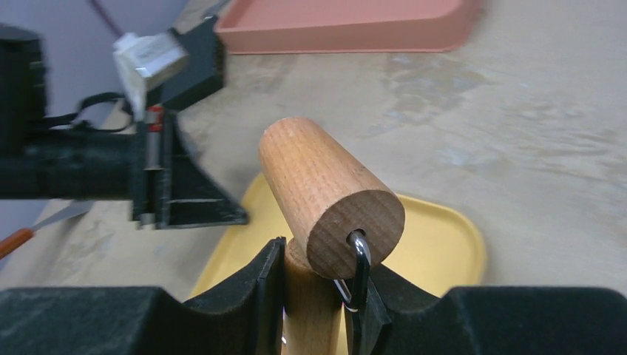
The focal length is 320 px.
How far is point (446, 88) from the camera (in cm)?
29.0
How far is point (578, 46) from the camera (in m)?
0.253
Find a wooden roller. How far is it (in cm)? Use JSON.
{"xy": [333, 199], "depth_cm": 8.3}
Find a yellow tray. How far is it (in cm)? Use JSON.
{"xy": [436, 258], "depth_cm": 22.8}
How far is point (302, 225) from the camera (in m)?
0.087
